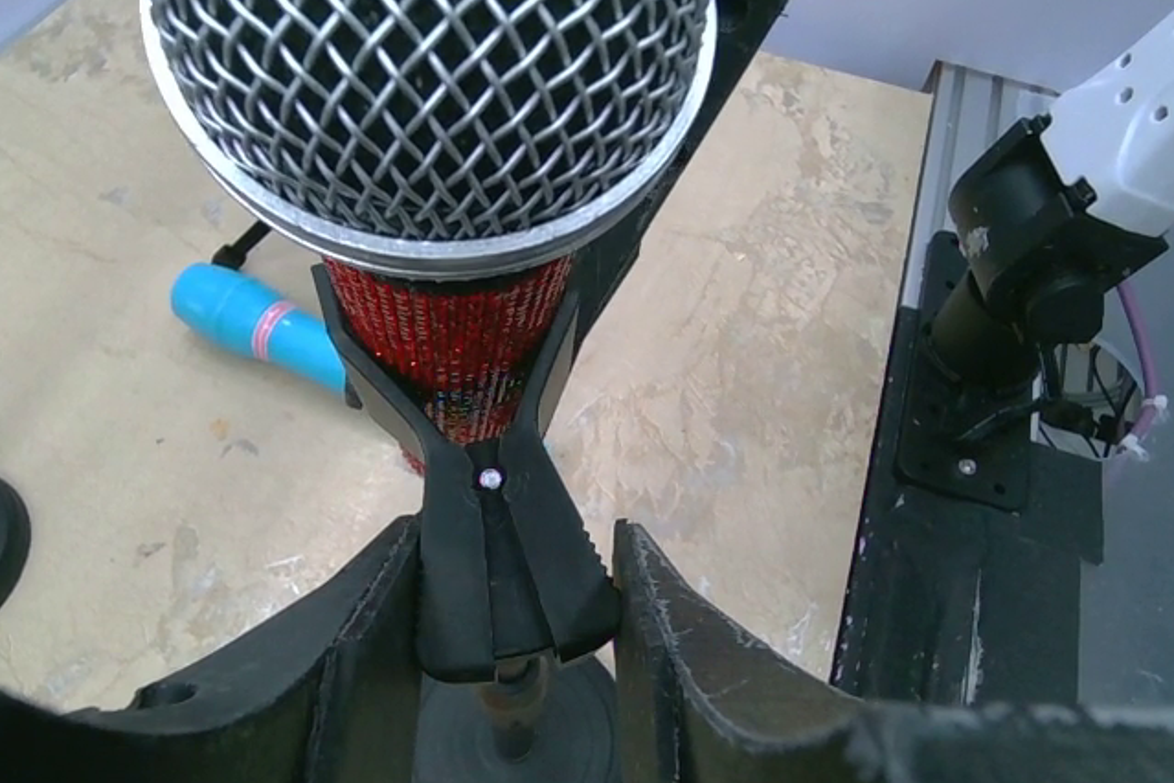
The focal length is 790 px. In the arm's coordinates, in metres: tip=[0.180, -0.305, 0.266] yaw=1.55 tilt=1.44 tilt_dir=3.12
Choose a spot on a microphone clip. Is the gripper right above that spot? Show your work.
Microphone clip: pixel (517, 548)
Spot straight below the gripper: (520, 538)
Error right in the image: about 0.000 m
Error up in the image: about -0.009 m
Image right, in the arm's axes = (cos(yaw), sin(yaw)) = (cos(1.55), sin(1.55)) = (0.021, 1.000)
Image up, in the arm's axes = (-sin(yaw), cos(yaw)) = (-1.000, 0.021)
Move = error right * image right + error up * image up = 0.000 * (0.021, 1.000) + (-0.009) * (-1.000, 0.021) = (0.009, 0.000) m
Target = tip + move = (0.180, -0.305) + (0.009, 0.000) = (0.189, -0.305) m
Distance to move = sqrt(0.009^2 + 0.000^2) = 0.009 m
Lined up (within 0.02 m)? 0.009 < 0.02, so yes
